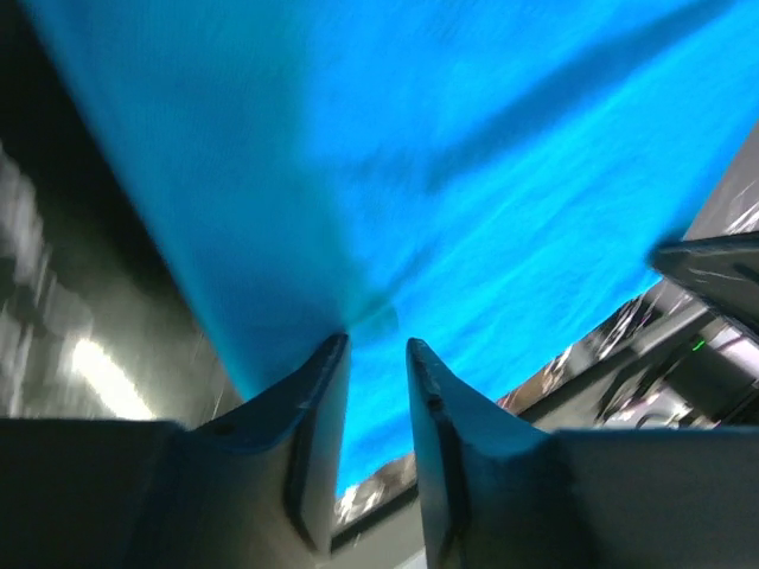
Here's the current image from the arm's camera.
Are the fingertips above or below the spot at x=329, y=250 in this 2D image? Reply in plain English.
The fingertips appear below the spot at x=329, y=250 in the 2D image.

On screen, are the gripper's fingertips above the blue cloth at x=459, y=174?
No.

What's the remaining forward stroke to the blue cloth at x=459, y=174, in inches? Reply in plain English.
Still 1.1 inches.

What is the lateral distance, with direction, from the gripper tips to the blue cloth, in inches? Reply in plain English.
From here, 0.9 inches right.

